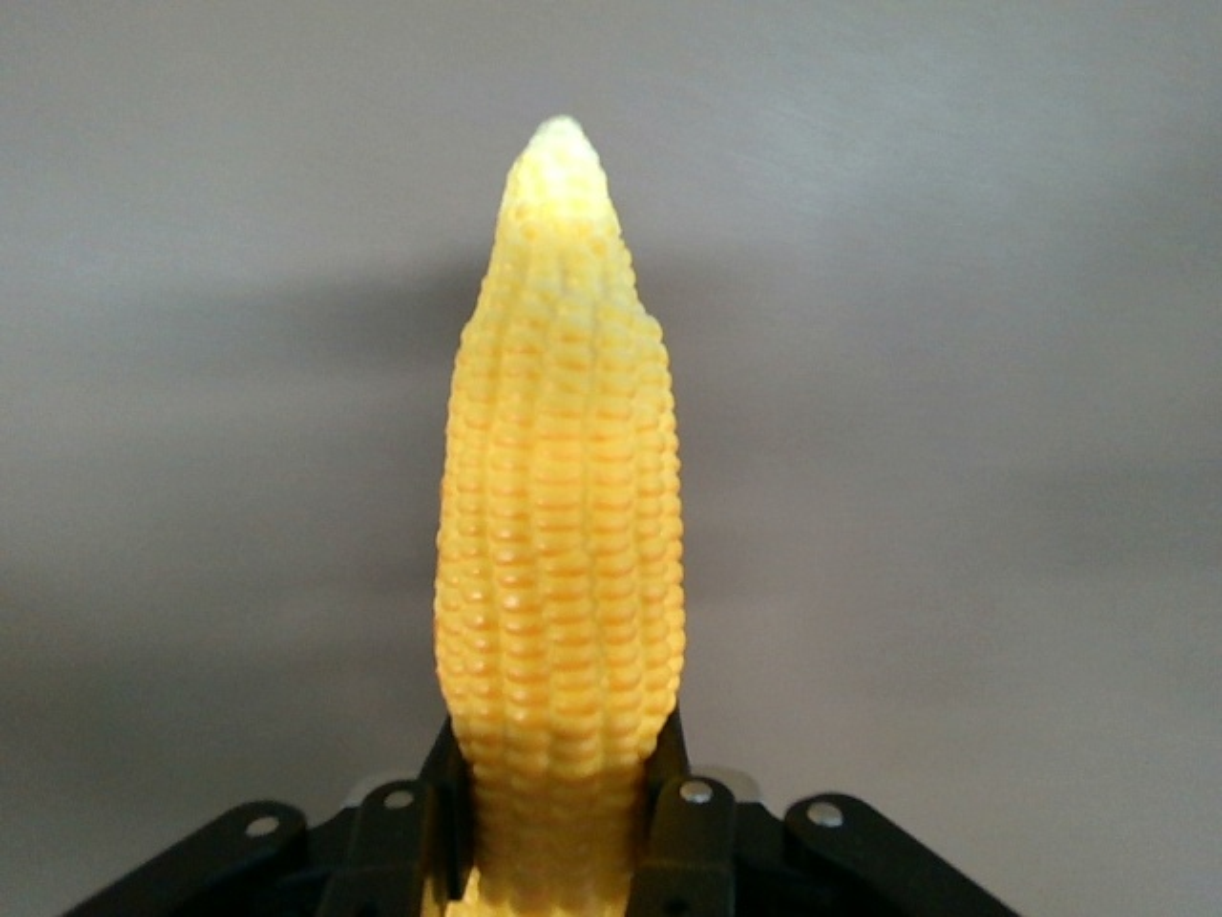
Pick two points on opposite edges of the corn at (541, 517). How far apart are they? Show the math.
Actual size ~ 3.9 cm
Opposite edges: (442, 517), (678, 517)
Size in the image = 678 - 442 = 236 px
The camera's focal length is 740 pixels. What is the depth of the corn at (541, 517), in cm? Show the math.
Depth = focal length * actual size / size in the image = 740 * 3.9 / 236 = 12.2 cm
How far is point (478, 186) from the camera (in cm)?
23.2
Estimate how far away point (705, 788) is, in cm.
11.7
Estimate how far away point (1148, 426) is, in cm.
24.0
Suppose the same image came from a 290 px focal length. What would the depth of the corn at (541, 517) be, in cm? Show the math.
Depth = focal length * actual size / size in the image = 290 * 3.9 / 236 = 4.8 cm
